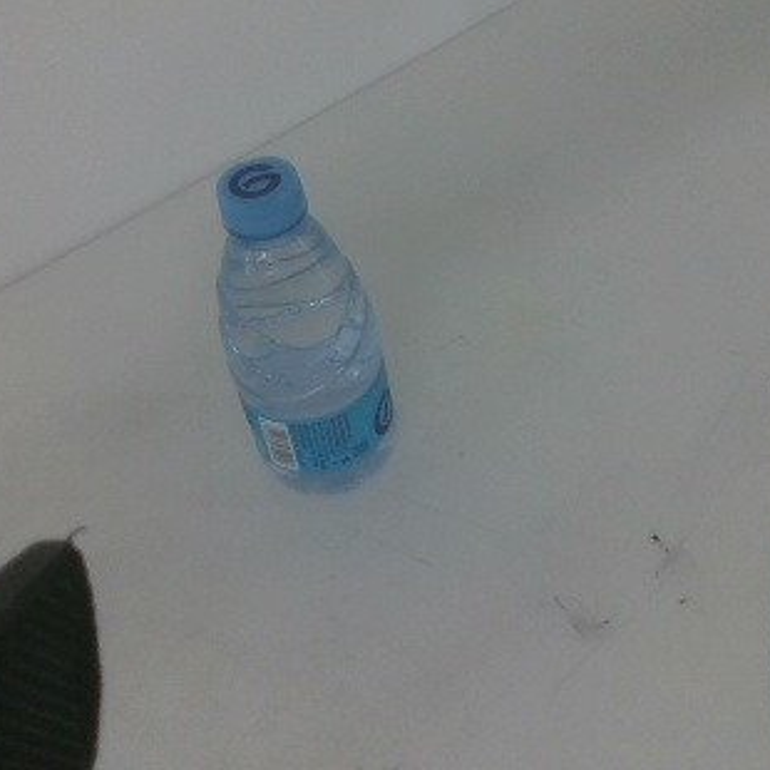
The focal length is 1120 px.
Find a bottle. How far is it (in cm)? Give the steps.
Position in the image: (299, 336)
Endpoints: (225, 344), (369, 305)
Size in pixels = sqrt((369 - 225)**2 + (344 - 305)**2) = 149 px
Real size ~ 6.1 cm
Depth = focal length * real size / size in pixels = 1120 * 6.1 / 149 = 45.9 cm
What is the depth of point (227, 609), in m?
0.48
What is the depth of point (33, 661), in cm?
9.8
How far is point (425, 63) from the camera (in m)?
0.73
